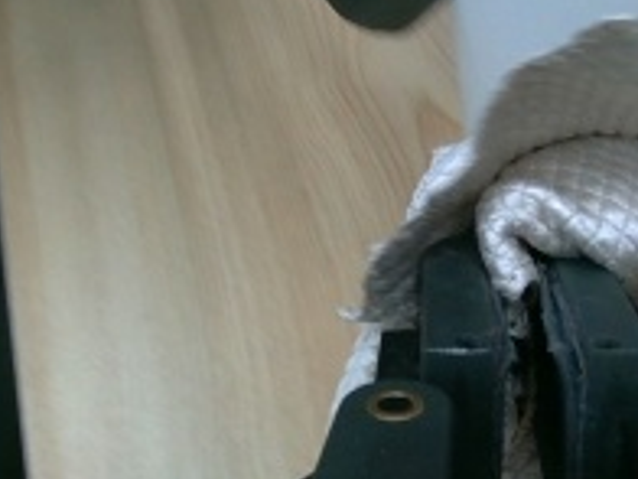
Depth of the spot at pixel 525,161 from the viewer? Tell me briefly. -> I'd estimate 96 mm.
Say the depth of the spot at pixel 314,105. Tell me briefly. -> Roughly 219 mm from the viewpoint.
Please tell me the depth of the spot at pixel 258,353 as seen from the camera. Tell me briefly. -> Close to 185 mm.
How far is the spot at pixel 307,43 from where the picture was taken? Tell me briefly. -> I'd estimate 232 mm.
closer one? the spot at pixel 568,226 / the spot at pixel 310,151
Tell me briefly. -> The spot at pixel 568,226.
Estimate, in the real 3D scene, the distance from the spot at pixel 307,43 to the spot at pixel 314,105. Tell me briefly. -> roughly 26 mm
